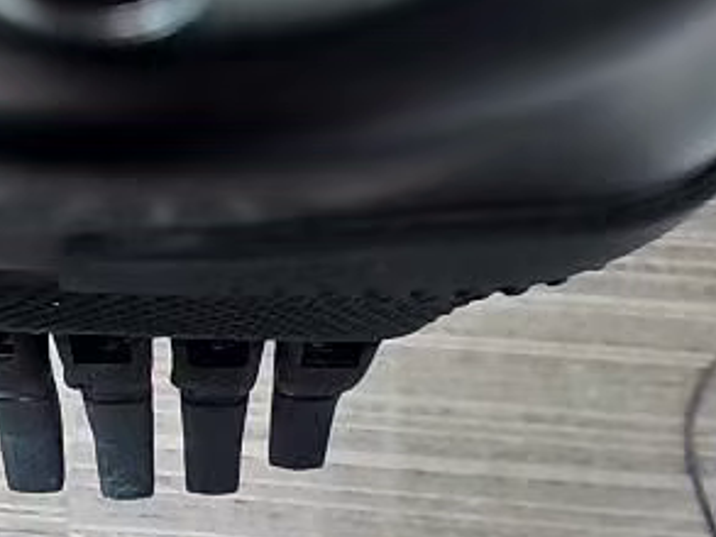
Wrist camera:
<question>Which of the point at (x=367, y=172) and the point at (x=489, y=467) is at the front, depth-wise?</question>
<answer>The point at (x=367, y=172), by the look of it.</answer>
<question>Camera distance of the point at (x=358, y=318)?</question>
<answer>0.084 meters.</answer>
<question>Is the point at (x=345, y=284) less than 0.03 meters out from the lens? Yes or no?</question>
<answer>no</answer>
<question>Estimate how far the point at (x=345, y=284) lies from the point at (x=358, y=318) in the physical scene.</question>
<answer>Straight line: 0.009 meters.</answer>
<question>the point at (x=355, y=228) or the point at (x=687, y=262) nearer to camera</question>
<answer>Should be the point at (x=355, y=228).</answer>
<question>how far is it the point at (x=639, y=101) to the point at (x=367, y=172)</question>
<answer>Best guess: 0.022 meters.</answer>
